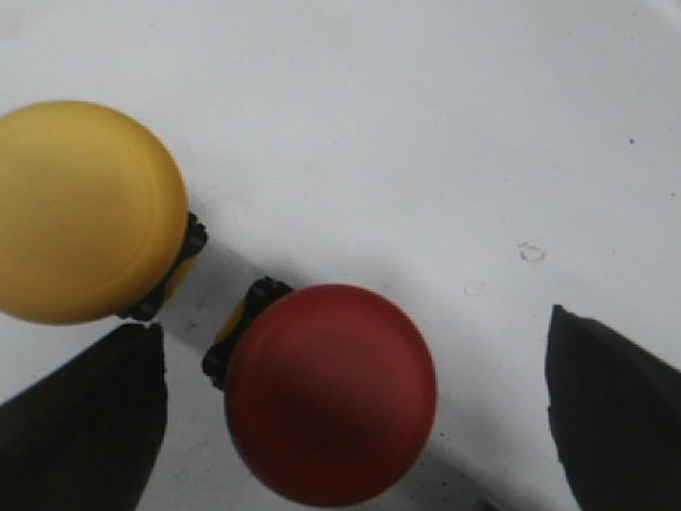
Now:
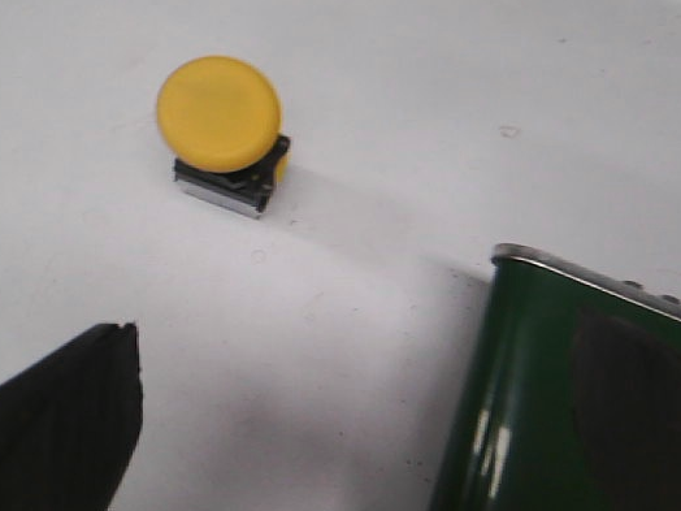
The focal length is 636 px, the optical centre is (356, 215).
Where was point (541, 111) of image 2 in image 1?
[579, 233]
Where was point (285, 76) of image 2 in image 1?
[235, 101]
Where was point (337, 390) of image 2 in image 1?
out of view
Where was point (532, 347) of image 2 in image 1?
out of view
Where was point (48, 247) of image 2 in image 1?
out of view
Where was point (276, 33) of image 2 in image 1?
[237, 32]
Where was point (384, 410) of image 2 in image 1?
out of view
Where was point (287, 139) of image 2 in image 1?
[202, 232]
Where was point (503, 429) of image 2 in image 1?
out of view
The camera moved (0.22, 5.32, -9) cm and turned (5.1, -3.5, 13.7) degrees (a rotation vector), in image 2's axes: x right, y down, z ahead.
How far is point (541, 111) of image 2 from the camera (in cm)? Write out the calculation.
In image 1: (579, 233)
Lens distortion: small
Without the rotation = (579, 233) rotated by (-5.1, 3.5, -13.7) degrees = (629, 231)
Parallax in y = 231 - 111 = 120 px
Pixels from centre = 231 - 215 = 16 px
Depth = (focal length * move down - pixels from centre * move ahead) / parallax = (636 * 5.32 - 16 * (-9)) / 120 = (3383.52 - (-144)) / 120 = 3527.52 / 120 = 29.4 cm
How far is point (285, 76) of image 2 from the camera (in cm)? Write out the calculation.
In image 1: (235, 101)
Lens distortion: small
Without the rotation = (235, 101) rotated by (-5.1, 3.5, -13.7) degrees = (259, 186)
Parallax in y = 186 - 76 = 110 px
Pixels from centre = 186 - 215 = -29 px
Depth = (focal length * move down - pixels from centre * move ahead) / parallax = (636 * 5.32 - (-29) * (-9)) / 110 = (3383.52 - 261) / 110 = 3122.52 / 110 = 28.4 cm
